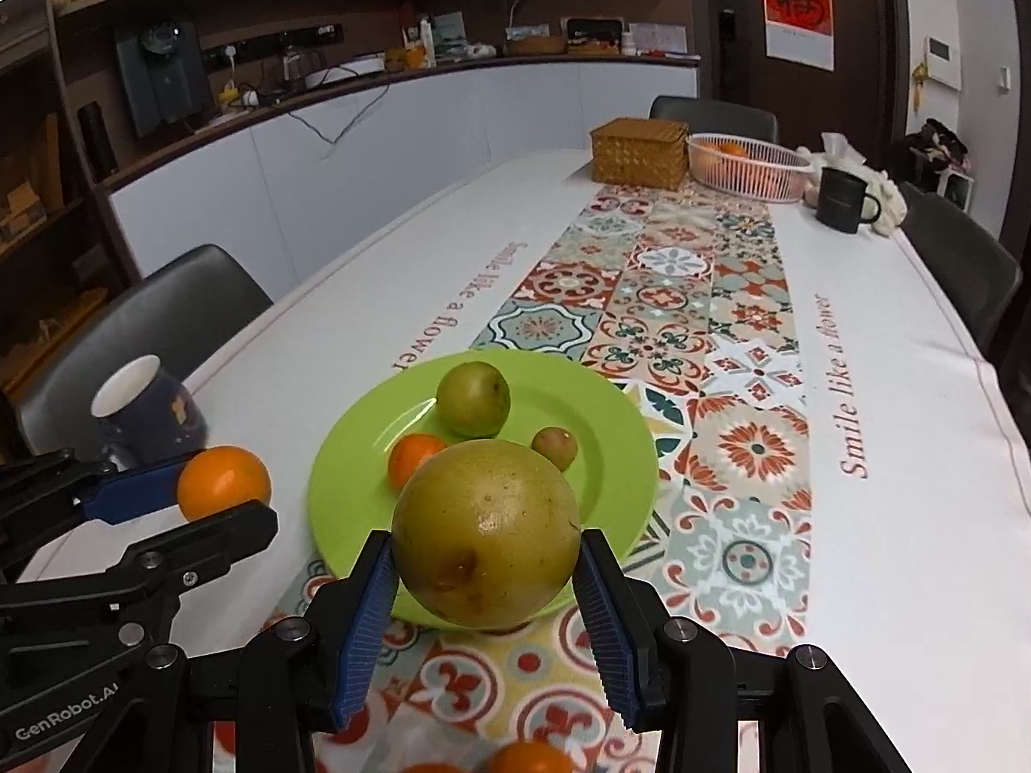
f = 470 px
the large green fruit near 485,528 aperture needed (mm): 45
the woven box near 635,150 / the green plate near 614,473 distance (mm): 653
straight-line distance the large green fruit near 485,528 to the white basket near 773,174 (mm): 815
